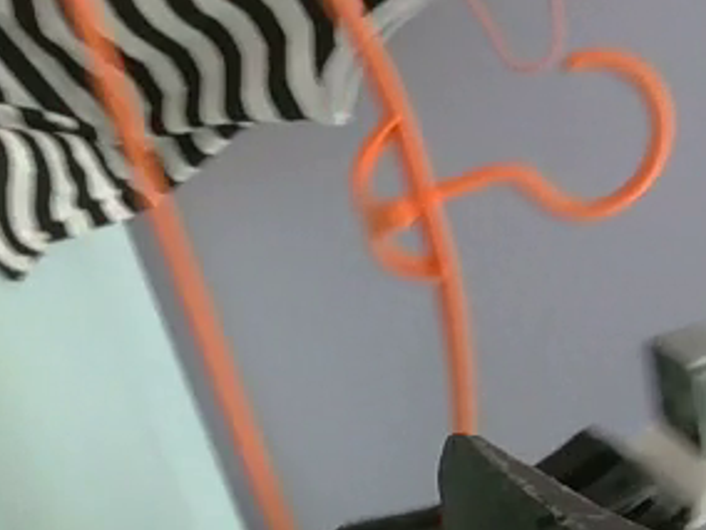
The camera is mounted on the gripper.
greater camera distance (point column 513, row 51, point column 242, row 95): point column 513, row 51
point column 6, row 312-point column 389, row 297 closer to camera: point column 6, row 312
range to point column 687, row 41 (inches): 30.8
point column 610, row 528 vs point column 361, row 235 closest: point column 610, row 528
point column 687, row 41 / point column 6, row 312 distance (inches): 21.2
